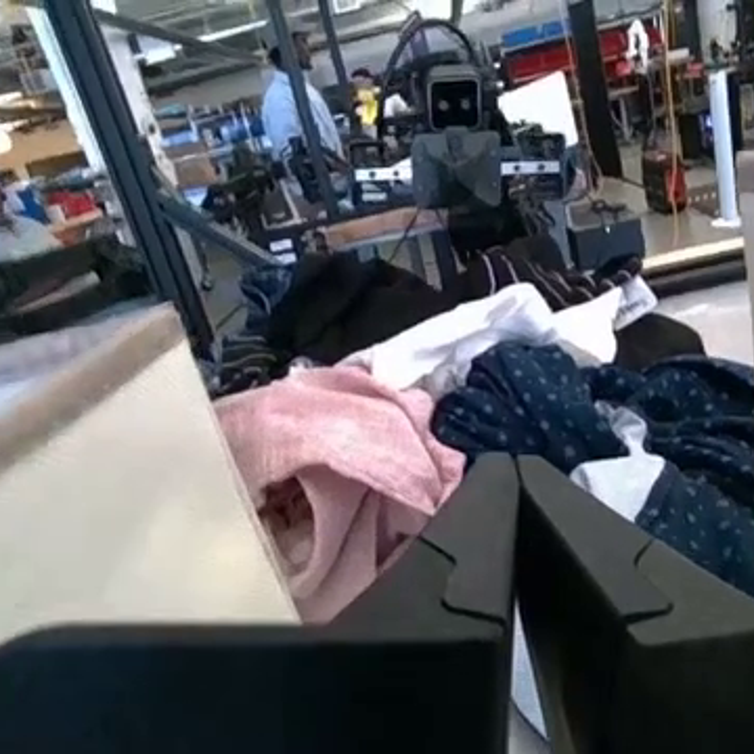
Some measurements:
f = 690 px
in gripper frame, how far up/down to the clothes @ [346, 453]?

8.2 cm down

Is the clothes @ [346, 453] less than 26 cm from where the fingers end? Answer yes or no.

Yes

